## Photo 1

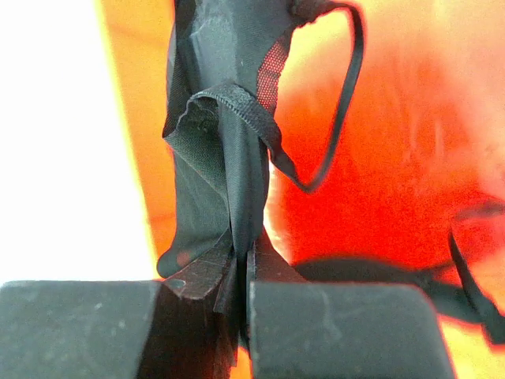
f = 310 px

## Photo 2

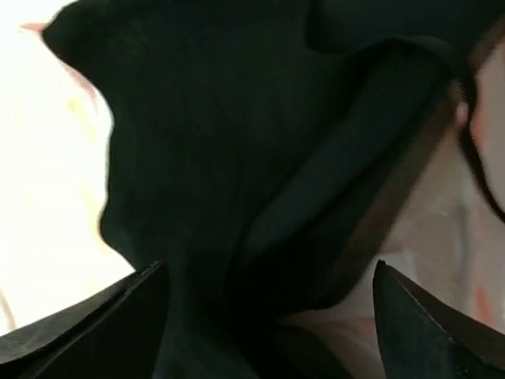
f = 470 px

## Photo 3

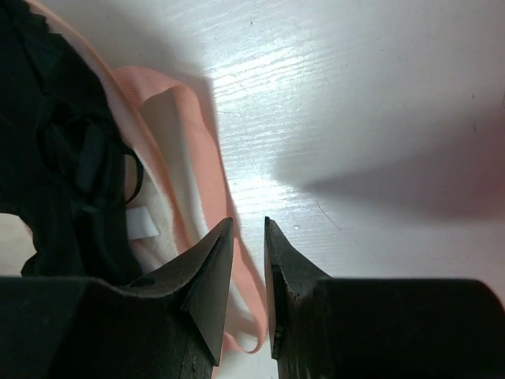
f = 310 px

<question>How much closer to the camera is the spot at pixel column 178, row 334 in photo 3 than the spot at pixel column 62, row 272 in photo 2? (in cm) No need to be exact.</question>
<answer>24cm.</answer>
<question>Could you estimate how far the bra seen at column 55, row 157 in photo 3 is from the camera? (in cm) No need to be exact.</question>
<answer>18cm.</answer>
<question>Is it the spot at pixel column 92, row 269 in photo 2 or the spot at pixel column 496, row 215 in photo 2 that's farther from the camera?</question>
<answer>The spot at pixel column 92, row 269 in photo 2.</answer>
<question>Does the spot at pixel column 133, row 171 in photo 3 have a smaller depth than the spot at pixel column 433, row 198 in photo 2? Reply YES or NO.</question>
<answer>NO.</answer>
